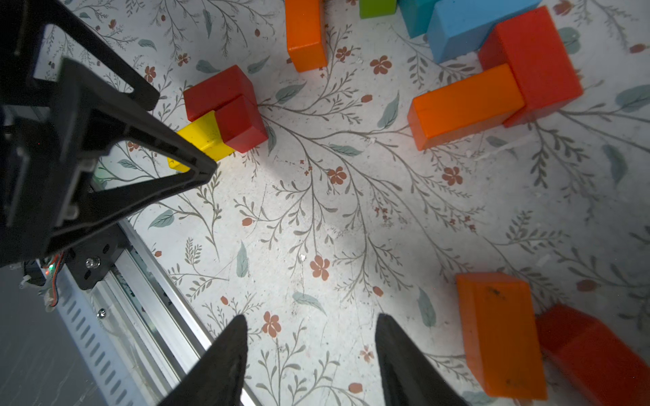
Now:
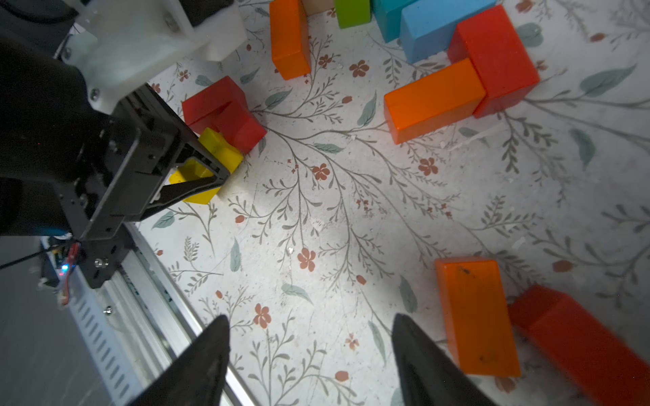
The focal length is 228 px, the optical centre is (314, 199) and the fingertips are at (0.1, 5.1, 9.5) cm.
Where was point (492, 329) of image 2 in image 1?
[520, 352]
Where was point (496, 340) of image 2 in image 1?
[524, 364]
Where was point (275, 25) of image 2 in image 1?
[291, 10]
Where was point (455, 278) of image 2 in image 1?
[483, 298]
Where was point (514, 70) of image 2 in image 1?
[556, 81]
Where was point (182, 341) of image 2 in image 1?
[185, 347]
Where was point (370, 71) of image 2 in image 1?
[393, 68]
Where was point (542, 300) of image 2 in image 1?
[569, 322]
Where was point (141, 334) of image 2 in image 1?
[139, 339]
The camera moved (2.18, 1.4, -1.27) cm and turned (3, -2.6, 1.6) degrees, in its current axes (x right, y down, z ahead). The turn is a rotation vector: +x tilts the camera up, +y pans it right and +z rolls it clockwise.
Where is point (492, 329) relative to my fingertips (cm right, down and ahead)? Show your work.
Match in image 1: (520, 352)
Lens distortion: small
Without the rotation = (520, 352) rotated by (-3, 2.6, -1.6) degrees = (553, 371)
Disparity in x = 553 - 492 = 61 px
Pixels from centre = 553 - 314 = 239 px
Depth = (focal length * move right - pixels from centre * move ahead) / disparity = (228 * 2.18 - 239 * (-1.27)) / 61 = (497.04 - (-303.53)) / 61 = 800.57 / 61 = 13.1 cm
Right of the camera ≈ 10.3 cm
Down from the camera ≈ 7.0 cm
Offset = (right, down, depth) - fingertips = (10.3, 7.0, 13.1) - (0.1, 5.1, 9.5) = (10.2, 1.9, 3.6) cm
Between the fingers? no
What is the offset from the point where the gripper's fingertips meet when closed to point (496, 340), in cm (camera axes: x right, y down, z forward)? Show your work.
Match in image 1: (524, 364)
Lens distortion: small
Without the rotation = (524, 364) rotated by (-3, 2.6, -1.6) degrees = (559, 385)
Disparity in x = 559 - 496 = 63 px
Pixels from centre = 559 - 314 = 245 px
Depth = (focal length * move right - pixels from centre * move ahead) / disparity = (228 * 2.18 - 245 * (-1.27)) / 63 = (497.04 - (-311.15)) / 63 = 808.19 / 63 = 12.8 cm
Right of the camera ≈ 10.2 cm
Down from the camera ≈ 7.4 cm
Offset = (right, down, depth) - fingertips = (10.2, 7.4, 12.8) - (0.1, 5.1, 9.5) = (10.1, 2.3, 3.3) cm
Between the fingers? no
